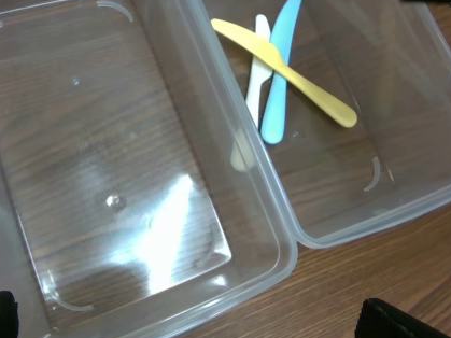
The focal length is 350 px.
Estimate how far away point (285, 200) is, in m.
0.221
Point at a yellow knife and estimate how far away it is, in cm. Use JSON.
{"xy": [237, 33], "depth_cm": 34.1}
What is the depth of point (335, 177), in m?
0.344
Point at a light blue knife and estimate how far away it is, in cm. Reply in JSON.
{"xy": [285, 25], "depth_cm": 36.5}
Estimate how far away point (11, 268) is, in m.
0.245
